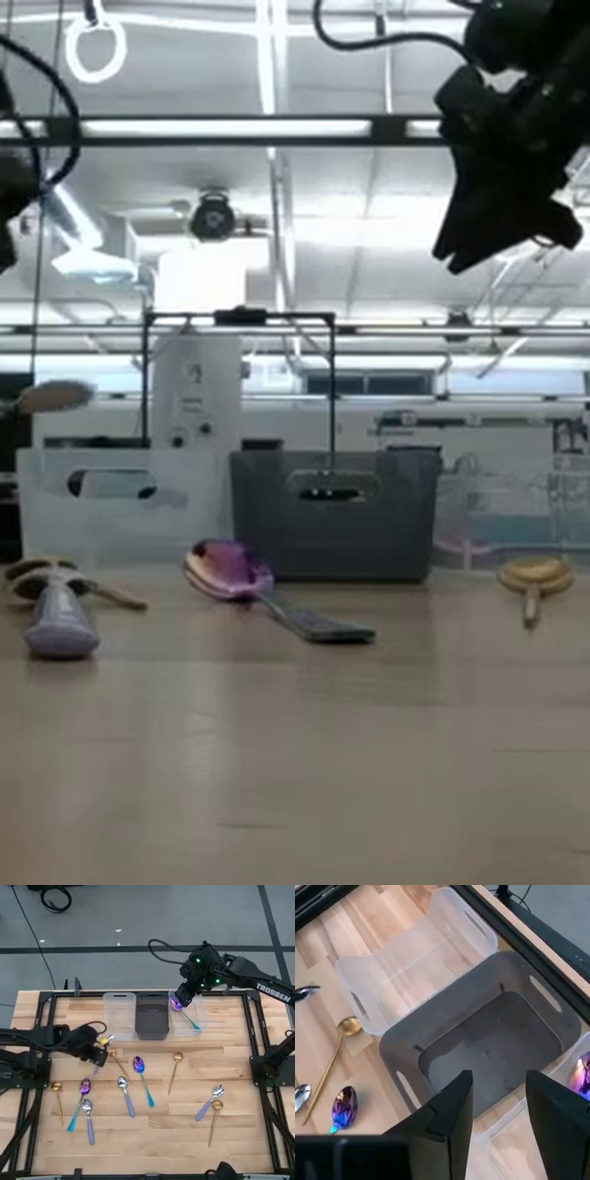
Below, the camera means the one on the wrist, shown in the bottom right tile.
<question>Am I, at my fingertips, closer than 22 in to the dark bin at pixel (488, 1041)?</question>
<answer>yes</answer>
